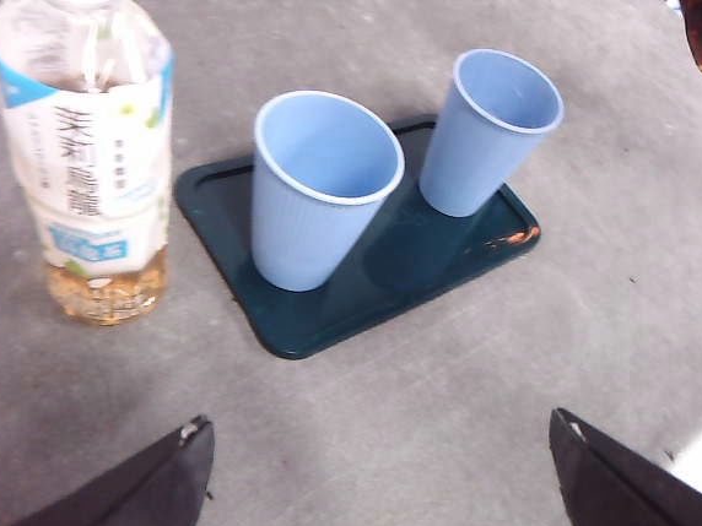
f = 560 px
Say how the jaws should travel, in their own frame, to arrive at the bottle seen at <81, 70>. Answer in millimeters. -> It's 109 millimeters to the left, 76 millimeters up and 111 millimeters forward in the gripper's frame.
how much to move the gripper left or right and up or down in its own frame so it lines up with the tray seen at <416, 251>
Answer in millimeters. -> In gripper coordinates, pointing the fingers straight at the tray seen at <416, 251> calls for a shift of 25 millimeters to the right and 49 millimeters down.
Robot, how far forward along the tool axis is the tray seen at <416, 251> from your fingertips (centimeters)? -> I'd say 31.4 centimeters.
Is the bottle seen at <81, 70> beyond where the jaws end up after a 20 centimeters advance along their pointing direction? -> no
